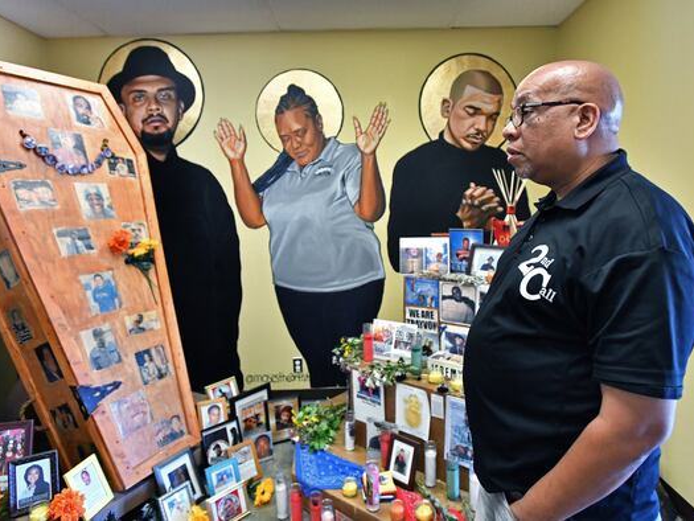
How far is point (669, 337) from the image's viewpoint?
2.24 ft

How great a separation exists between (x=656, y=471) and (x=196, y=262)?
285 centimetres

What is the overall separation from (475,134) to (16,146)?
8.80 ft

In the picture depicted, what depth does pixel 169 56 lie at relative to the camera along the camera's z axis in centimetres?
291

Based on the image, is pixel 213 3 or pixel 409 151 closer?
pixel 213 3

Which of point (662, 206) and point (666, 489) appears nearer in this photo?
point (662, 206)

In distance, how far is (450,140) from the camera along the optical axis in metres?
2.99

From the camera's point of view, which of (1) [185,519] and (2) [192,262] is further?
(2) [192,262]

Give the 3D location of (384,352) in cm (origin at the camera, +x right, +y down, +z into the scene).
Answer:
(20, 49, 225)

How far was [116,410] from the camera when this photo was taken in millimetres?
2117

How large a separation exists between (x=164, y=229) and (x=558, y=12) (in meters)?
3.06

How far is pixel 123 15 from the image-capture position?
8.60 ft

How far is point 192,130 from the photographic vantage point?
9.79 ft

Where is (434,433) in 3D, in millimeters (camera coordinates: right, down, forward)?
(412, 816, 1978)

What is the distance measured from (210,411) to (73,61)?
102 inches

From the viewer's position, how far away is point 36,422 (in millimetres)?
2442

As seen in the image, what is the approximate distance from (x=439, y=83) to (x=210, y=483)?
2.85 m

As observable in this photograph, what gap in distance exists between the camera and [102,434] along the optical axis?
2.02 metres

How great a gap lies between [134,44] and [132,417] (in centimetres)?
244

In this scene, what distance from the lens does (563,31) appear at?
2.84 metres

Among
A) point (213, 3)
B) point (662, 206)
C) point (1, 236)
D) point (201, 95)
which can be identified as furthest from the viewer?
point (201, 95)

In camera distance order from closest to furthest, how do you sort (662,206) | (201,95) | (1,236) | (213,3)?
(662,206)
(1,236)
(213,3)
(201,95)

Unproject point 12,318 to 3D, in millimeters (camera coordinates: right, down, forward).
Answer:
(-1583, 272, 1991)
